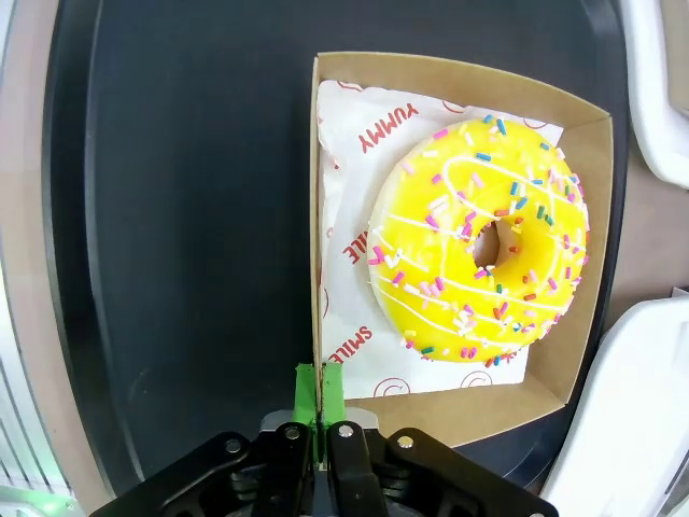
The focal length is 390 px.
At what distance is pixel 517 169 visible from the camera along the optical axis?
0.366 feet

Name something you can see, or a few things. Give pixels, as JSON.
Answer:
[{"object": "donut", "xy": [479, 253]}]

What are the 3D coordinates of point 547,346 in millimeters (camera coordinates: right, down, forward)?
(95, 38, 164)

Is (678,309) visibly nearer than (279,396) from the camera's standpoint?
No

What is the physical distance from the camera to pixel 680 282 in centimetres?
22.5

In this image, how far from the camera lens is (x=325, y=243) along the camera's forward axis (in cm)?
13.5

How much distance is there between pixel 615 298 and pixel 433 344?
0.162 meters

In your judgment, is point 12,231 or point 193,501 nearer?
point 193,501

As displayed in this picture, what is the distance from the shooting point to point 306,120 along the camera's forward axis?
0.141 meters

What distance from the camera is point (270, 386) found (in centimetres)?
16.4

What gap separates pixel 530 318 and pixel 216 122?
0.138 metres

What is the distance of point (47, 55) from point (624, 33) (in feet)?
0.915

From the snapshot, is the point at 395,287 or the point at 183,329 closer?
the point at 395,287

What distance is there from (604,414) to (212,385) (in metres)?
0.262

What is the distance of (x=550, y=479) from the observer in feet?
0.671

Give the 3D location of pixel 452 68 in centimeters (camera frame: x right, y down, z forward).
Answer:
(3.4, -6.2, 10.8)

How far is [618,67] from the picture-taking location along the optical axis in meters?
0.154

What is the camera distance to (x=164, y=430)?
0.519 feet
